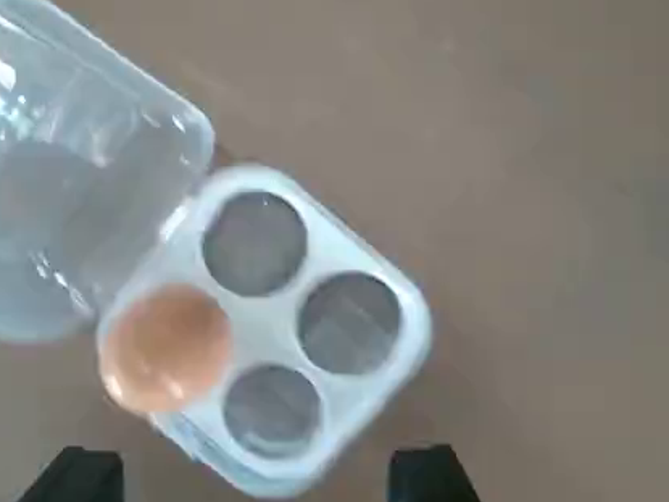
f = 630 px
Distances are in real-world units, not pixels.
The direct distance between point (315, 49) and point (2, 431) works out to 21.6cm.
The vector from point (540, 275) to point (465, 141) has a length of 6.3cm.
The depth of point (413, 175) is 25.8cm.
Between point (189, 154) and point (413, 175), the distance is 9.2cm.
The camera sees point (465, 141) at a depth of 25.6cm.
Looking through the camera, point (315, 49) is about 25.3cm away.
